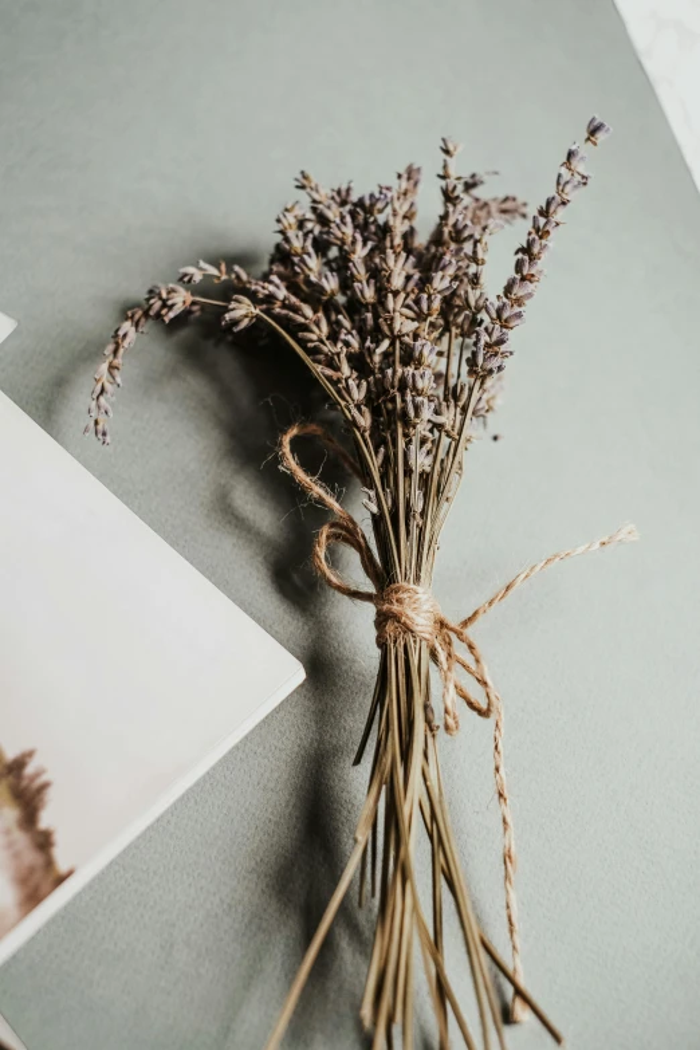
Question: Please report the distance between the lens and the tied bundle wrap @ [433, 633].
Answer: 11.2 inches

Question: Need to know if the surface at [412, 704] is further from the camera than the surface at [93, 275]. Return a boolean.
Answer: False

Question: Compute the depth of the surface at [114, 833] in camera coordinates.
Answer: 10.0 inches

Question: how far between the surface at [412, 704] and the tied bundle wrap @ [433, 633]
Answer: 0.8 inches

